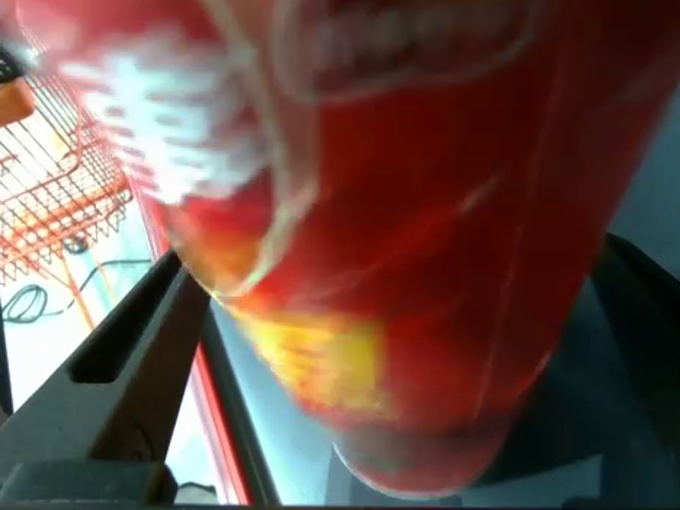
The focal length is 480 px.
The estimated depth of the spot at pixel 635,333 from the camera is 9.5 cm.
The camera's distance to the spot at pixel 600,426 comes out to 16.7 cm.
Relative to the camera, the spot at pixel 522,436 sits at a depth of 16.9 cm.
The 3D distance between the spot at pixel 92,302 and the spot at pixel 249,445 comes to 134.6 cm.
In camera coordinates, the spot at pixel 18,345 has a depth of 132.2 cm.
The real-world distance between the spot at pixel 98,257 and the spot at pixel 18,345 is approximately 30.4 cm.
In the real scene, the spot at pixel 522,436 and the spot at pixel 600,426 are separated by 2.9 cm, point to point.
From where the picture was taken, the spot at pixel 249,445 is about 18.5 cm away.
